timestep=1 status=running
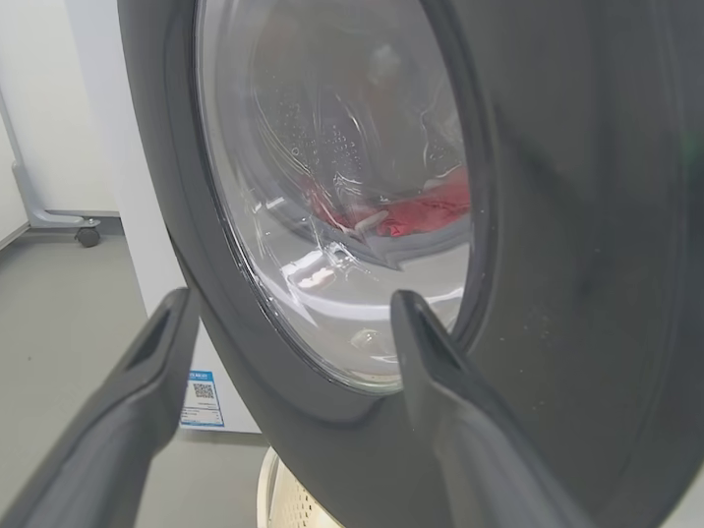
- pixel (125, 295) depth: 1.030 m
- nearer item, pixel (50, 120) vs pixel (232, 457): pixel (232, 457)
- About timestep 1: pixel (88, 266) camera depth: 1.152 m
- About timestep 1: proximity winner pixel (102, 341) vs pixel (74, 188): pixel (102, 341)
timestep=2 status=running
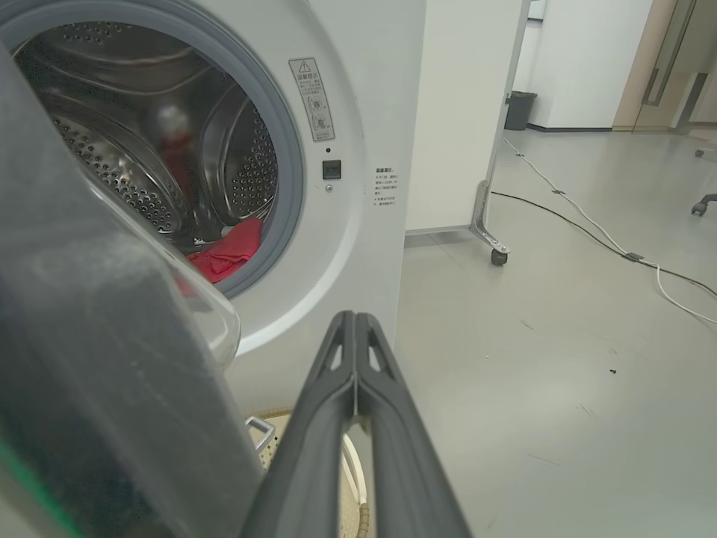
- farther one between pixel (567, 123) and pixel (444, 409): pixel (567, 123)
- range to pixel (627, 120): 3.081 m
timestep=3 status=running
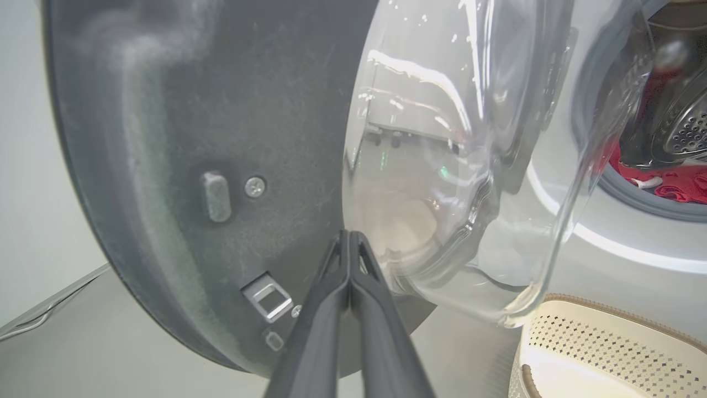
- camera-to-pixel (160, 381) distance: 0.488 m
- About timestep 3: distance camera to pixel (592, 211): 0.425 m
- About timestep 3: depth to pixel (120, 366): 0.511 m
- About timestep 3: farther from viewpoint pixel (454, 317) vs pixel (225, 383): pixel (454, 317)
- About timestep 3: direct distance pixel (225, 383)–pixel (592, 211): 0.708 m
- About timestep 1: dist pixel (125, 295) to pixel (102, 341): 0.159 m
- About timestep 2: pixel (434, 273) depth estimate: 1.146 m
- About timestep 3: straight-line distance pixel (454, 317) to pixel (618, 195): 0.365 m
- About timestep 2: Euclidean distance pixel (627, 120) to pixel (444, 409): 3.565 m
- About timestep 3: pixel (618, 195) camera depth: 0.396 m
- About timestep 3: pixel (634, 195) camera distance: 0.382 m
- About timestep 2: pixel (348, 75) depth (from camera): 0.364 m
